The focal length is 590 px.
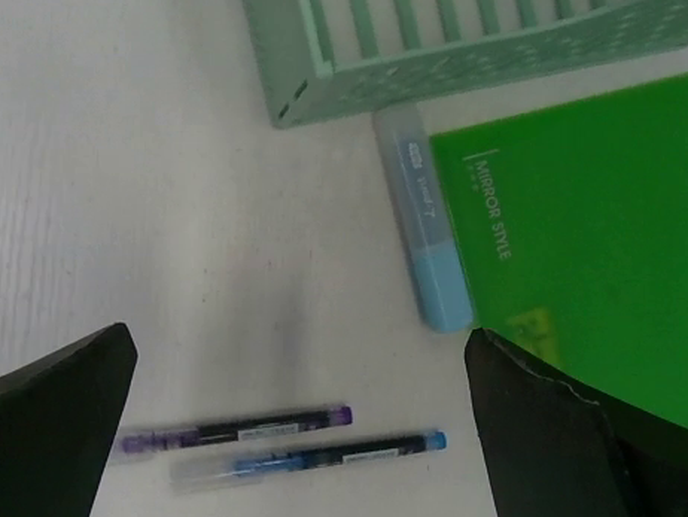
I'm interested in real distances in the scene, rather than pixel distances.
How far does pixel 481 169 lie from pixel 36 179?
21.8cm

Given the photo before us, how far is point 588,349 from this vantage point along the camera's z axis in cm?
33.4

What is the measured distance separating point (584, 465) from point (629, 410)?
0.015 metres

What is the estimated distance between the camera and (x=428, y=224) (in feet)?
0.971

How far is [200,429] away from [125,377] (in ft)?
0.463

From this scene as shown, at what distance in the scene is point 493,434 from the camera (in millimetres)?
128

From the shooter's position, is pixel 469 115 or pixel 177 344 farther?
pixel 469 115

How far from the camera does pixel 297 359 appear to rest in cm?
29.2

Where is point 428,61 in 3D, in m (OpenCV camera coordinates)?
(0.032, -0.076, 0.229)

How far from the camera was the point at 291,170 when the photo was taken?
291 mm

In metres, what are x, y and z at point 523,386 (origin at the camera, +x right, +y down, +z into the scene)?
(0.034, 0.024, 0.110)

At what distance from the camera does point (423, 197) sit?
0.295m

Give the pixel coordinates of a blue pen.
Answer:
(314,455)

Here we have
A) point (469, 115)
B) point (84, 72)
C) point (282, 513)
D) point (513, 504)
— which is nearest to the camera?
point (513, 504)

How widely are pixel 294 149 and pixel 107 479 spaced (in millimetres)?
182

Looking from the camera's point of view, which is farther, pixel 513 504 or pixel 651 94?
pixel 651 94

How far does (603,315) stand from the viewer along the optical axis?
337 millimetres

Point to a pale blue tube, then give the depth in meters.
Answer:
(426,216), 0.296 meters

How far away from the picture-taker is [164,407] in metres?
0.274

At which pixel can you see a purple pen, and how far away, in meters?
(236, 432), 0.276 meters

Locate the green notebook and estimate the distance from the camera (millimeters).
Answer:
(650,239), 346 millimeters
